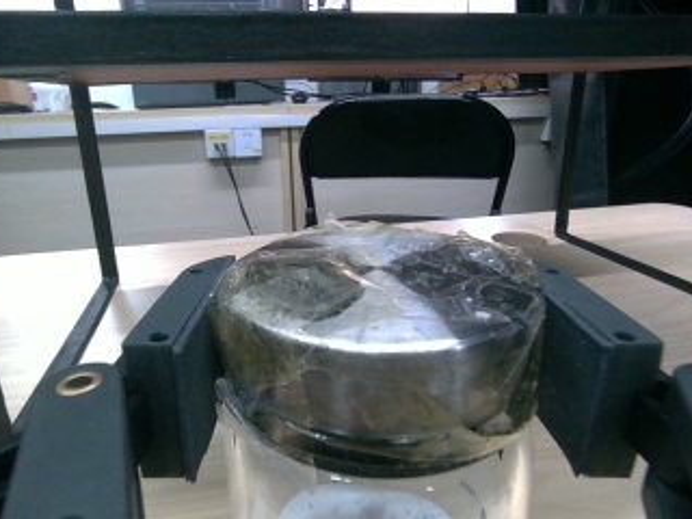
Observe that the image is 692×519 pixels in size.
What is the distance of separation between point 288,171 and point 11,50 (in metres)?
1.418

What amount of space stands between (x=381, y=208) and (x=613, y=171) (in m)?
0.693

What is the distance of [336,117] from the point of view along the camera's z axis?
0.962 meters

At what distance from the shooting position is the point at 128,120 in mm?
1330

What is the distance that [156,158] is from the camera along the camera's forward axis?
4.615ft

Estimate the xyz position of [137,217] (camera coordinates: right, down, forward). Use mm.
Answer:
(-656, -133, 1446)

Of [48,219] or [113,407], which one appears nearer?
[113,407]

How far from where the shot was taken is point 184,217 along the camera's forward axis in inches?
58.63

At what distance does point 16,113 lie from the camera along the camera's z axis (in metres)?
1.312

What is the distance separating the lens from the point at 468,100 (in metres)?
0.907

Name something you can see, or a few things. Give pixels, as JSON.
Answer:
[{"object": "glass jar", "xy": [381, 325]}]

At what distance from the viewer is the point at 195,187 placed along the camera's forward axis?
1.468 metres

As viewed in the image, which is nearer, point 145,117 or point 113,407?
point 113,407

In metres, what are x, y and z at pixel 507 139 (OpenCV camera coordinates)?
(0.311, -0.233, 0.926)

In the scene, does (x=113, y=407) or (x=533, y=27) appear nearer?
(x=113, y=407)

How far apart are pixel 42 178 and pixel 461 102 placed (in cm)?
119.2

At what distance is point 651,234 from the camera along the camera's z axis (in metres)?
0.483

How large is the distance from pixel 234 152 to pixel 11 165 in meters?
0.637
